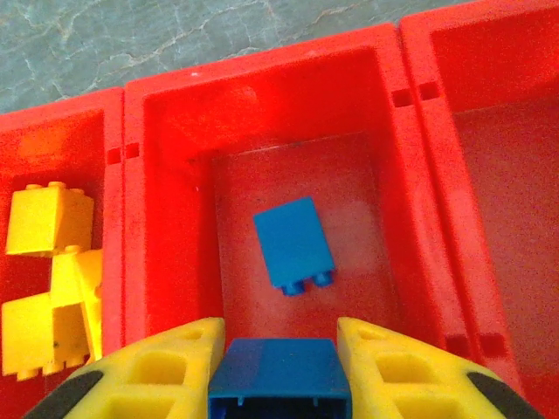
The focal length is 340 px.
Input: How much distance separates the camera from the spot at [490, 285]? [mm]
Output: Approximately 107 mm.
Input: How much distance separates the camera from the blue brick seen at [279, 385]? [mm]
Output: Approximately 70 mm.
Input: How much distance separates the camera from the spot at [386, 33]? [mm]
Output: Approximately 133 mm.
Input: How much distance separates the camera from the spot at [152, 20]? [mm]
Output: Approximately 261 mm.
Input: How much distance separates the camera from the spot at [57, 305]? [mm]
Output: Approximately 185 mm.
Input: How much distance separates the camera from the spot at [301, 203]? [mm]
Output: Approximately 170 mm.
